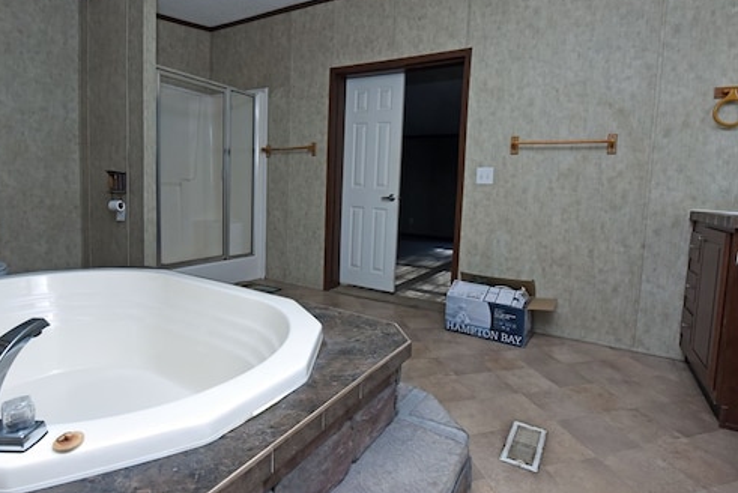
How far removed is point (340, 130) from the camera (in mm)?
3612

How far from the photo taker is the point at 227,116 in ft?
12.4

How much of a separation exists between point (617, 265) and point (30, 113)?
167 inches

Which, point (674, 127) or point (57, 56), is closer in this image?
point (674, 127)

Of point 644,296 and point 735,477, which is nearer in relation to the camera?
point 735,477

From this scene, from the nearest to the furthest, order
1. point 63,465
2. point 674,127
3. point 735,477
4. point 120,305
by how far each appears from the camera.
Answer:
point 63,465 < point 735,477 < point 120,305 < point 674,127

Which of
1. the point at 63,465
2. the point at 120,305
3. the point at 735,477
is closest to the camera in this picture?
the point at 63,465

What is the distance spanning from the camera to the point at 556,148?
2625mm

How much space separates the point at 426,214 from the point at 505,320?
571 centimetres

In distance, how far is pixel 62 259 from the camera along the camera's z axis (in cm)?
350

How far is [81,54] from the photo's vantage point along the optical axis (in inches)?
131

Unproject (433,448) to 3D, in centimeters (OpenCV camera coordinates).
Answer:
(19, 59, 127)

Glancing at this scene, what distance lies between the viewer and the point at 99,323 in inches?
73.0

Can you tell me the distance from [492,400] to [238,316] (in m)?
1.17

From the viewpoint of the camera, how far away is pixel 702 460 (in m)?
1.53

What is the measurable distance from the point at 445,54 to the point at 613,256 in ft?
5.73

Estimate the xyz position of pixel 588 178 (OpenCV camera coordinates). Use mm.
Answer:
(1344, -422, 2557)

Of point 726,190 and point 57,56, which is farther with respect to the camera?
point 57,56

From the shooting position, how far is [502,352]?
2487 mm

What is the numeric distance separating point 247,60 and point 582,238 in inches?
131

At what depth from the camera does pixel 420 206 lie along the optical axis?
823cm

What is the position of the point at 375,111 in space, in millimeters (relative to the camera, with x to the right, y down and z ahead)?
(55, -1123, 3487)

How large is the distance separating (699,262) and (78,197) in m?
4.26
